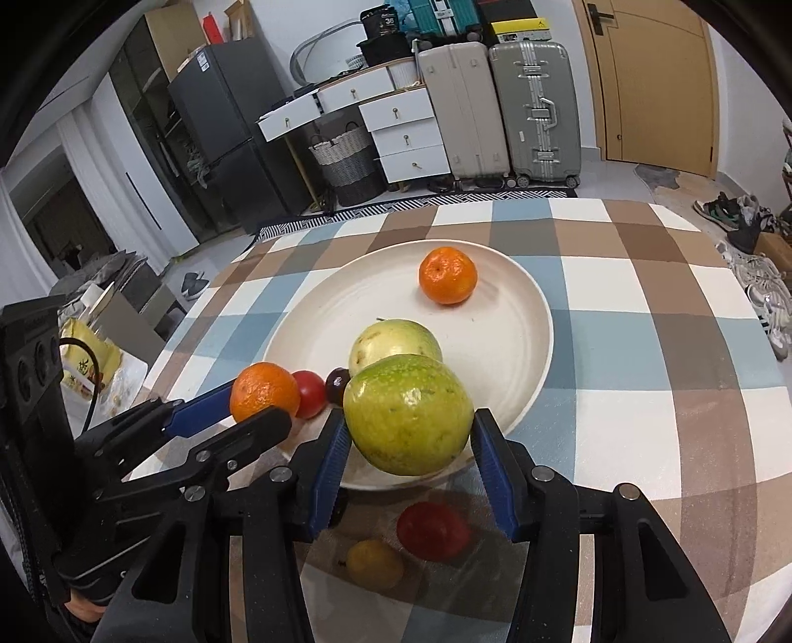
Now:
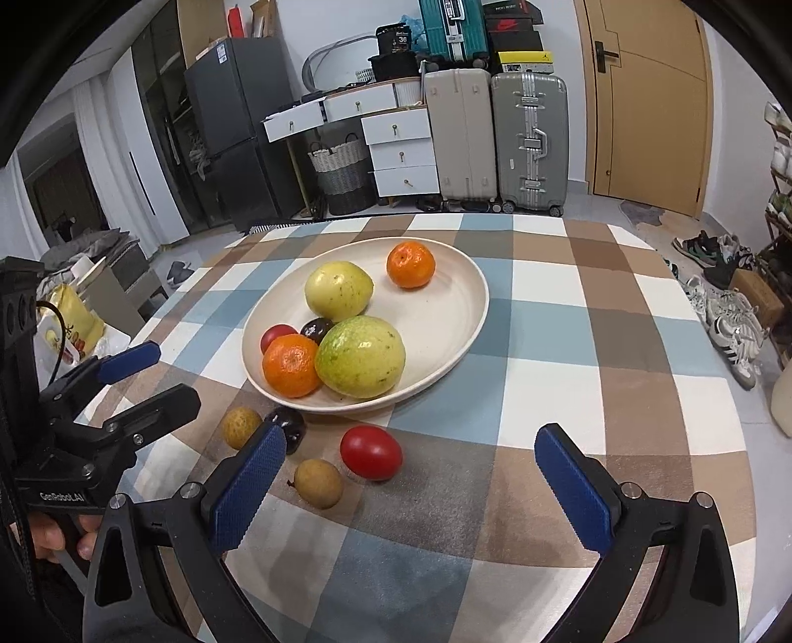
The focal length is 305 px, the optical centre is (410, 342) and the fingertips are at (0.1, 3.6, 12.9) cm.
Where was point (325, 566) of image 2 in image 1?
out of view
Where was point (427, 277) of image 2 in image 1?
[469, 290]
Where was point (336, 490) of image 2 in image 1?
[395, 574]
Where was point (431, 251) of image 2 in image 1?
[470, 257]
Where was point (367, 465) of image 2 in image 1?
[432, 550]
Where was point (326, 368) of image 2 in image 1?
[376, 438]
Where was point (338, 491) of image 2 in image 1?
[398, 575]
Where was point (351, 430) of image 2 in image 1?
[409, 507]
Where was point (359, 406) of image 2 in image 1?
[419, 479]
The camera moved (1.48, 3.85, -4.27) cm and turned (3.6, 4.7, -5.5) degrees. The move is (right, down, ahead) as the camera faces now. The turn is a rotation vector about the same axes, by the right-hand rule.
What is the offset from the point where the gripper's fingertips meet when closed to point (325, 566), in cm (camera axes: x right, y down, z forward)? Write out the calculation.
Same point in image 1: out of view, so can't triangulate
Depth ~ 13.4 cm
Right of the camera ~ -4.9 cm
Down from the camera ~ 12.7 cm
From the fingertips = (right, down, depth) - fingertips = (-4.9, 12.7, 13.4) - (0.1, 3.6, 12.9) = (-5.0, 9.1, 0.5) cm
Would the fingertips close on that exact spot? no
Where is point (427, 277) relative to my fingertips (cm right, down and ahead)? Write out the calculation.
Same point in image 1: (469, 290)
Lens distortion: small
Without the rotation = (469, 290) rotated by (-3.6, -4.7, 5.5) degrees = (447, 315)
Disparity in y = 315 - 277 = 38 px
Pixels from centre = 315 - 342 = -27 px
Depth = (focal length * move down - pixels from centre * move ahead) / disparity = (305 * 3.85 - (-27) * (-4.27)) / 38 = (1174.25 - 115.29) / 38 = 1058.96 / 38 = 27.9 cm
Right of the camera ~ 1.6 cm
Down from the camera ~ -6.1 cm
From the fingertips = (right, down, depth) - fingertips = (1.6, -6.1, 27.9) - (0.1, 3.6, 12.9) = (1.5, -9.7, 15.0) cm
Would the fingertips close on that exact spot? no
